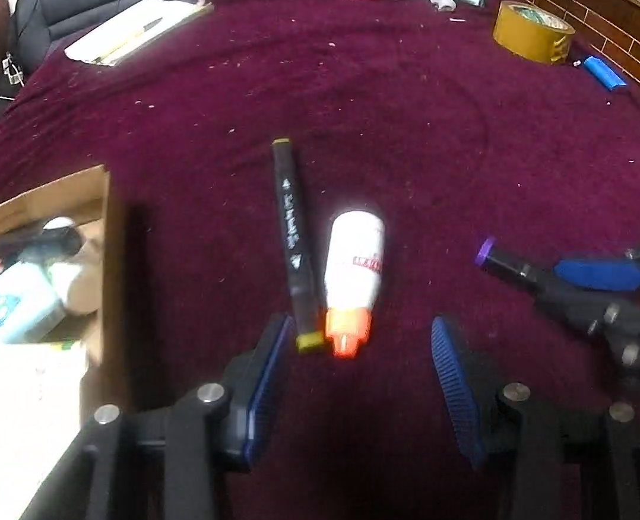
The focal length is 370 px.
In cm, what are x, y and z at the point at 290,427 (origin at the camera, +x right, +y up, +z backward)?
(-1.5, -7.6, -15.5)

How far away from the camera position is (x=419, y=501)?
132 mm

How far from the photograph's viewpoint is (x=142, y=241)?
0.214 meters

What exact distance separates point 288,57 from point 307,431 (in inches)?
13.51

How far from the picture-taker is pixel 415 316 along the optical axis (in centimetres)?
18.3

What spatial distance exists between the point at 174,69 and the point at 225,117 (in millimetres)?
134

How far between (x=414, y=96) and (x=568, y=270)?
206 millimetres

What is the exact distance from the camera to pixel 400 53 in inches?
13.43

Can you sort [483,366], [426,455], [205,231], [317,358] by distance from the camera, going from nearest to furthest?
[483,366] → [426,455] → [317,358] → [205,231]

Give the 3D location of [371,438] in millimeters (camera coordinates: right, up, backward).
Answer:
(21, -81, -151)

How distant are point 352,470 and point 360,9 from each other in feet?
1.719

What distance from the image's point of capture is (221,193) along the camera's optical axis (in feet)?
0.768

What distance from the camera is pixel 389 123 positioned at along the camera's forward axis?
0.271m

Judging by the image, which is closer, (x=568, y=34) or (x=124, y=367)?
(x=124, y=367)

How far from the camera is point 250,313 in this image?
0.187 m

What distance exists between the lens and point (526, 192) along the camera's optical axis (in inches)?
8.98

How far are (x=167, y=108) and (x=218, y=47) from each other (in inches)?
5.04

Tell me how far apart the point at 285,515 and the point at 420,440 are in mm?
70

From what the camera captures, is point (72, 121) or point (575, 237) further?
point (72, 121)

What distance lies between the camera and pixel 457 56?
34.3 centimetres

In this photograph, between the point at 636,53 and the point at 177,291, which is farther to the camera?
the point at 636,53

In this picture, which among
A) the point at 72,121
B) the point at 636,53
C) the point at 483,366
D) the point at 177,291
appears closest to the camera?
the point at 483,366

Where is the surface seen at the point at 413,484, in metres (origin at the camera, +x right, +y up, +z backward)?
(0.038, -0.101, -0.137)
